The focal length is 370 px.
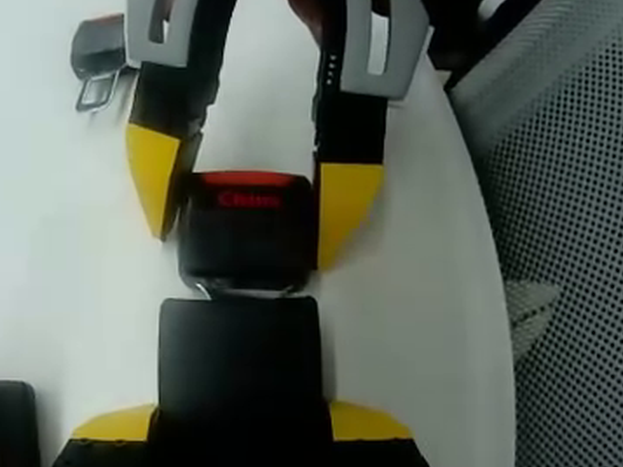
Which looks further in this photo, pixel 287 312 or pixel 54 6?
pixel 54 6

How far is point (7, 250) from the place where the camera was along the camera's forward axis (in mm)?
131

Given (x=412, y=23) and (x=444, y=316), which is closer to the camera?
(x=412, y=23)

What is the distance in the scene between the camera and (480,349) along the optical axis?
153 mm

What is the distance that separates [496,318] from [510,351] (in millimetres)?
18

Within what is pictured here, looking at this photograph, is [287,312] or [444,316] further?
[444,316]

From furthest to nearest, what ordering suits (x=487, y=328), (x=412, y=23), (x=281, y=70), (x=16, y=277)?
1. (x=281, y=70)
2. (x=487, y=328)
3. (x=16, y=277)
4. (x=412, y=23)

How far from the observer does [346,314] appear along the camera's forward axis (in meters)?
0.15

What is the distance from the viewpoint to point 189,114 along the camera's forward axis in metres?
0.12

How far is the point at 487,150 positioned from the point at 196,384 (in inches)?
7.83

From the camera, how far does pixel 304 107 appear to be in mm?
199

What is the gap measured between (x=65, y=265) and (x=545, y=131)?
24.4 centimetres

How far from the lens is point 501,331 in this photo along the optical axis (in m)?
0.16

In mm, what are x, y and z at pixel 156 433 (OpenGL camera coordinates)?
(-39, -54, -82)

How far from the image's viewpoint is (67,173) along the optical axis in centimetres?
15.6

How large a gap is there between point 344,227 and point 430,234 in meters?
0.06

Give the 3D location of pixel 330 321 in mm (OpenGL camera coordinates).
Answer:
(8, -35, -147)

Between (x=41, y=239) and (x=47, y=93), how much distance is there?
110mm

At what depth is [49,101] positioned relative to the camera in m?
0.17

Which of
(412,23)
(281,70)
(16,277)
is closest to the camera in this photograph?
(412,23)

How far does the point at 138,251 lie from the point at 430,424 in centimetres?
14.4

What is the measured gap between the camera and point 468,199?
19.0 cm

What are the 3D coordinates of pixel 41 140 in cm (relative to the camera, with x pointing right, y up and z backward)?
(-14.8, 5.3, -16.2)
